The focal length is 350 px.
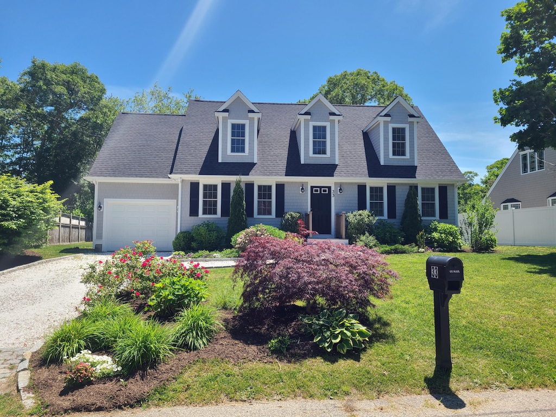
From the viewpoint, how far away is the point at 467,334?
16.5 feet

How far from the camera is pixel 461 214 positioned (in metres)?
20.7

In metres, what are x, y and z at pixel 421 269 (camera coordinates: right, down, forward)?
(3.81, 1.63, 9.34)

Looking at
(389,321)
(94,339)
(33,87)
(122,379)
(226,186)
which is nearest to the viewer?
(122,379)

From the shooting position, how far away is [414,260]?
11.0 meters

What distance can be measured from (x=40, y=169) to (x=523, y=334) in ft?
111

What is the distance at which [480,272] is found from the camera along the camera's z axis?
28.9ft

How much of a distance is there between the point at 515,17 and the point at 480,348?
14057mm

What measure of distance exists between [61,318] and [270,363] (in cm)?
468

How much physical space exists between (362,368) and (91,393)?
9.84ft

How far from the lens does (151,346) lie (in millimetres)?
4160

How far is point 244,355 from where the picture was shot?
14.4ft

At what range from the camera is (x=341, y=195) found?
16625mm

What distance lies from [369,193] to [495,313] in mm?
11319

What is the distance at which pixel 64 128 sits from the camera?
98.5 ft

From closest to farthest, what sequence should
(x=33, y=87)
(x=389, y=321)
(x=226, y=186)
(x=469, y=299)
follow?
(x=389, y=321), (x=469, y=299), (x=226, y=186), (x=33, y=87)

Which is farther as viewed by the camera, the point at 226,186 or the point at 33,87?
the point at 33,87

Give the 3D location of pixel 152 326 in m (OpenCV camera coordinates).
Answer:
(-1.68, 1.58, 4.71)

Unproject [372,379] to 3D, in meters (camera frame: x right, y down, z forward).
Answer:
(1.06, 1.91, 3.93)

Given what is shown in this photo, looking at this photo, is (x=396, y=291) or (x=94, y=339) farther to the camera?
(x=396, y=291)

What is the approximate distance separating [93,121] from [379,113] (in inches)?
971

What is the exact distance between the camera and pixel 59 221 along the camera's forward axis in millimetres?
19469

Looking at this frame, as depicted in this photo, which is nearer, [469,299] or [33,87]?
[469,299]
